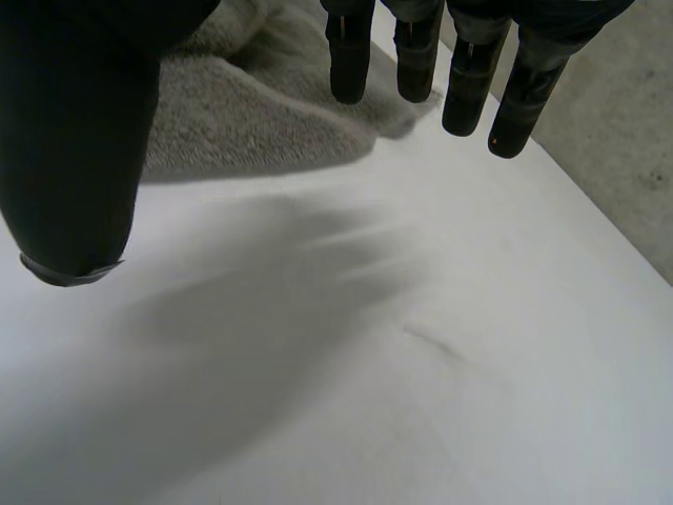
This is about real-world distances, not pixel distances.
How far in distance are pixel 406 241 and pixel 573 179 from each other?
47.1cm

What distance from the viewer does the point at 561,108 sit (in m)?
0.614

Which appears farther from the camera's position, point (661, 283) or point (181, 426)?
point (661, 283)

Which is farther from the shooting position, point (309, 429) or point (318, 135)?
point (318, 135)

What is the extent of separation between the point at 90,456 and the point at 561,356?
288mm

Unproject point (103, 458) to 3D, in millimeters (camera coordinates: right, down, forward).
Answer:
(-71, 65, 127)

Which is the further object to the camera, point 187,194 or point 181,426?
point 187,194

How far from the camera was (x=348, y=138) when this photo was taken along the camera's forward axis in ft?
0.991

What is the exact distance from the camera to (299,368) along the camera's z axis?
0.583 feet

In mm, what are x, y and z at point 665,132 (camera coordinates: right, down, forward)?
(433, -153, 535)

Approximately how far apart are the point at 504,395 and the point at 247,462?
0.157m

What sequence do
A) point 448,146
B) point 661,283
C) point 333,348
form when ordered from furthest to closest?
1. point 661,283
2. point 448,146
3. point 333,348

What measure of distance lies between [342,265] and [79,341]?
0.130 m

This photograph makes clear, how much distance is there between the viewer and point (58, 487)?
0.390 ft

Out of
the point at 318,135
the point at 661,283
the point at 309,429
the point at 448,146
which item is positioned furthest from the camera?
the point at 661,283

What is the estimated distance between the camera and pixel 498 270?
318 mm

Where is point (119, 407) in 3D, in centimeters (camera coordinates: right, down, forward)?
(-7.1, 5.3, 13.6)

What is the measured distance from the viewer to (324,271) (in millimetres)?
220

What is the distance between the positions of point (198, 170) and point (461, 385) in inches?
7.08

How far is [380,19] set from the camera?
581 mm

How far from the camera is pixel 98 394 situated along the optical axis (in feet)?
0.445

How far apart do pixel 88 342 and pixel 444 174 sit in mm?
310

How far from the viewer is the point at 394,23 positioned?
60.8 cm
